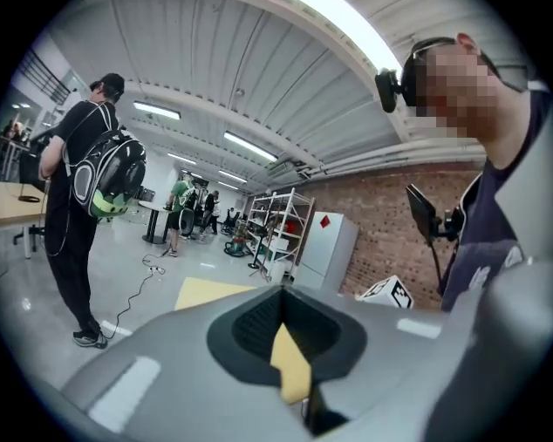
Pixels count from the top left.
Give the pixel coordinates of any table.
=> (204, 292)
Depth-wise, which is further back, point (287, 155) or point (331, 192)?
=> Point (287, 155)
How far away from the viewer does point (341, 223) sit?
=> 1.55 m
